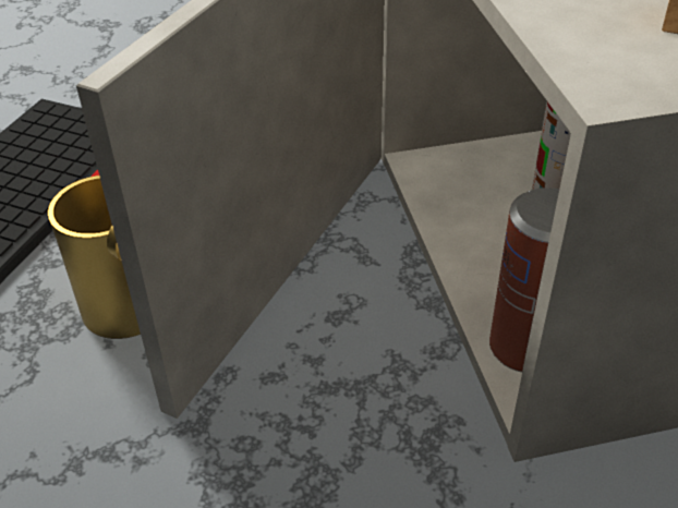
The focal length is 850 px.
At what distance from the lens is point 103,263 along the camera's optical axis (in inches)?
23.91

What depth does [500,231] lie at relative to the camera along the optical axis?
727 mm

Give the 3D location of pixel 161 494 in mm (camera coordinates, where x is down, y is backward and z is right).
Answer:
(158, -561, -117)

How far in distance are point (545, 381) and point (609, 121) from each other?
7.40 inches

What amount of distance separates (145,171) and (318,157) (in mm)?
232

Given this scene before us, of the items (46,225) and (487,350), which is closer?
(487,350)

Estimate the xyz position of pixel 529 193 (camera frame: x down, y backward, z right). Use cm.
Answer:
(-3.9, -55.2, 12.3)

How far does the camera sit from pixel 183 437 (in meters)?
0.594

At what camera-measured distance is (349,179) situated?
0.762 meters

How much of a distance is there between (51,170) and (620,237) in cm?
55.0

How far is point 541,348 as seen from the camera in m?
0.496

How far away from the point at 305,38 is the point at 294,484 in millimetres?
307

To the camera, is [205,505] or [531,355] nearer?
[531,355]

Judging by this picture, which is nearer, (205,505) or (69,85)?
(205,505)

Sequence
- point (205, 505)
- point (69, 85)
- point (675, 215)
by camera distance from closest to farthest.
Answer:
point (675, 215) < point (205, 505) < point (69, 85)

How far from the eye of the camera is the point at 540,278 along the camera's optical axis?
54.5cm

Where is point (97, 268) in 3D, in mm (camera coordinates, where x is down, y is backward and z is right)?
(11, -610, -173)

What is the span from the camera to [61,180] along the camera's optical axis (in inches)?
30.81

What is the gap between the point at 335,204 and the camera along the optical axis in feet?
2.459

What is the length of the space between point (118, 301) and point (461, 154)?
13.98 inches

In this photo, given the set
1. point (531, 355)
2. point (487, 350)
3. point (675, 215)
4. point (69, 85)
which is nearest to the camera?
point (675, 215)

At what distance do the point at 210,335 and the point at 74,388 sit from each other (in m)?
0.112

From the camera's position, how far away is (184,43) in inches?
18.61
